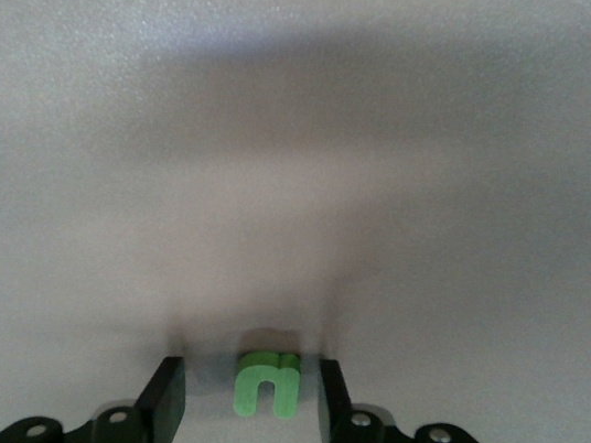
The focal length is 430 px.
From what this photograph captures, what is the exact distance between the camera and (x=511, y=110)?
0.13 meters

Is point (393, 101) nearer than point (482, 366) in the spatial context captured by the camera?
Yes

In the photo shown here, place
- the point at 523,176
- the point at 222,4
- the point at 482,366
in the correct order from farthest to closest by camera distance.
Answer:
the point at 482,366 → the point at 523,176 → the point at 222,4

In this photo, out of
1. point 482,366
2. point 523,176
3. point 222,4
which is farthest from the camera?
point 482,366

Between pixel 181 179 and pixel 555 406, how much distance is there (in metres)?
0.17

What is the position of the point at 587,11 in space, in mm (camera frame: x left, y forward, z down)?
(-80, 122, -58)

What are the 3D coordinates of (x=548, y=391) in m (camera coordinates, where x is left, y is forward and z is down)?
(-0.098, 0.167, 0.066)

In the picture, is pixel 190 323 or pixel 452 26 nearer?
pixel 452 26

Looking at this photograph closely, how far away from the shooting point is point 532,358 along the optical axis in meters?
0.16

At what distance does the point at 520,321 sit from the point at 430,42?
0.334 ft

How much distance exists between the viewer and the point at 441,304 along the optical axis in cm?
15.2

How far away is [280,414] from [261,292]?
0.165ft

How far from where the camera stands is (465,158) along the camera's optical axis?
135 mm

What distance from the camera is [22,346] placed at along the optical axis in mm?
151

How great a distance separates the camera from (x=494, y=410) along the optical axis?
0.555 ft

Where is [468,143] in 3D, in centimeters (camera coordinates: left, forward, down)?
(-5.3, 13.3, -2.4)

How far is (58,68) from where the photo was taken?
12.1cm

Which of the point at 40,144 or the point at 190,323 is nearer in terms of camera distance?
the point at 40,144

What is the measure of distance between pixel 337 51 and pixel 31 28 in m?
0.09

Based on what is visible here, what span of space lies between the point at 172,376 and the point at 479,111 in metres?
0.13

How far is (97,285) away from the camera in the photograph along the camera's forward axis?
0.14 meters

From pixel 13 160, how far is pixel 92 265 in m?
0.04

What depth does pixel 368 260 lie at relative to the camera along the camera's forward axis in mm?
145
